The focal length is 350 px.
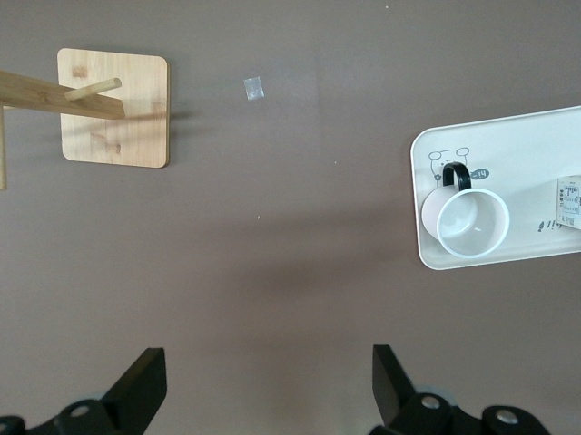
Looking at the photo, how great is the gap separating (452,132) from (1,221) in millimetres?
719

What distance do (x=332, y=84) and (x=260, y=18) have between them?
0.14 meters

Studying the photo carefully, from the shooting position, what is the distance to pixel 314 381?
1.972 feet

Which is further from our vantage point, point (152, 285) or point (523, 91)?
point (152, 285)

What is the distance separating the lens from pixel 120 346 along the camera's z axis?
60.1cm

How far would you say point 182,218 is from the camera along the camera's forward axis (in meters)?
0.55

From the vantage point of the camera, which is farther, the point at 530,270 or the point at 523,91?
the point at 530,270

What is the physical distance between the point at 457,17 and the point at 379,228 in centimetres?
31.5

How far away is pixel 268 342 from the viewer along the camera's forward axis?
59.0cm

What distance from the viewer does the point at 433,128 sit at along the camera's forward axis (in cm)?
51.3

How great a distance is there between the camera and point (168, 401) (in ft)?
2.03

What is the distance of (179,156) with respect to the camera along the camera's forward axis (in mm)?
534

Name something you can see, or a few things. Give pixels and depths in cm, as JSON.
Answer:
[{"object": "cup", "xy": [472, 219], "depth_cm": 53.8}, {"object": "rack", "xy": [113, 110], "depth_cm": 48.5}, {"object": "tray", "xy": [508, 145], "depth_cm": 51.3}, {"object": "small scrap", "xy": [255, 87], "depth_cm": 51.0}]

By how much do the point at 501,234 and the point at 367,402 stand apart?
36.2cm

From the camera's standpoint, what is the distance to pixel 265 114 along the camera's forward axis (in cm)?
51.7

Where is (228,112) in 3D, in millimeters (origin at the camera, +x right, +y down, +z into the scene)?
(-96, -161, 518)

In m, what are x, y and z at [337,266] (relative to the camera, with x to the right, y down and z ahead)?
(0.070, 0.072, 0.560)
